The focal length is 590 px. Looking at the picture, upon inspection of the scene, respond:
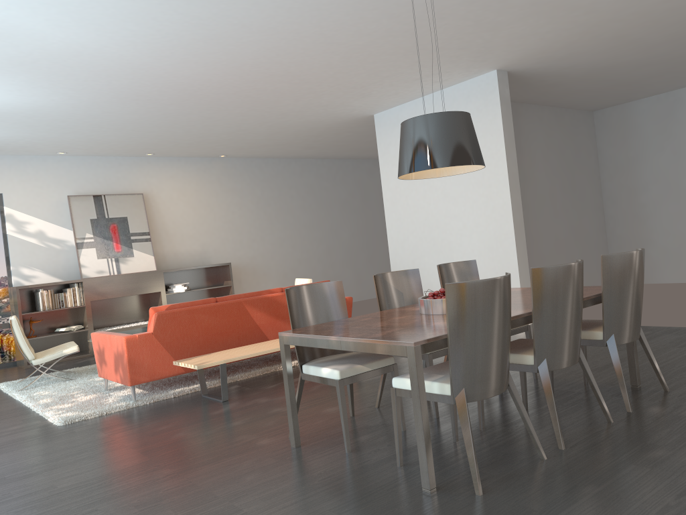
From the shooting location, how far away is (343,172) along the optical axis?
515 inches

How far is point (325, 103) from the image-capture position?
7985mm

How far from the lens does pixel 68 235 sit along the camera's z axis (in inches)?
372

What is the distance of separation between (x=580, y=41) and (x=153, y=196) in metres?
7.17

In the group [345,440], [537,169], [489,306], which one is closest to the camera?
[489,306]

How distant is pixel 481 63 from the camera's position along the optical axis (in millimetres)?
6909

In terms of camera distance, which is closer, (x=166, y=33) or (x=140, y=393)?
(x=166, y=33)

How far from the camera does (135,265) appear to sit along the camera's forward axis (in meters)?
9.73

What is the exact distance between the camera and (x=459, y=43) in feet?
20.1

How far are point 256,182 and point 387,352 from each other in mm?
9157

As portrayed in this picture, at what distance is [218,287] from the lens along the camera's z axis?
10268 millimetres

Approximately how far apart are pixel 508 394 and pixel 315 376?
1.54 m

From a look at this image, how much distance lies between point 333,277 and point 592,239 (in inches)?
204

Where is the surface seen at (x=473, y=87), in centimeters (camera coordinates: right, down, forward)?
(166, -209, 753)

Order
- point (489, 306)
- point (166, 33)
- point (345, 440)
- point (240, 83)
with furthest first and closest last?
point (240, 83)
point (166, 33)
point (345, 440)
point (489, 306)

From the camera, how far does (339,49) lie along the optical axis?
588 centimetres

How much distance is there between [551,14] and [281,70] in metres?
2.73

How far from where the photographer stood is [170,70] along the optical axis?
5.93 meters

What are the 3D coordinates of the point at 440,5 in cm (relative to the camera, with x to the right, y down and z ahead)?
(83, -210, 506)

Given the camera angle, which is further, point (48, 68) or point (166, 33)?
point (48, 68)

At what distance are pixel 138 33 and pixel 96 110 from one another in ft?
8.25

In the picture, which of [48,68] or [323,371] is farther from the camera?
[48,68]

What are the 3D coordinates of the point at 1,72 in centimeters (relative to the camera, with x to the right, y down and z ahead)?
(-314, -166, 547)
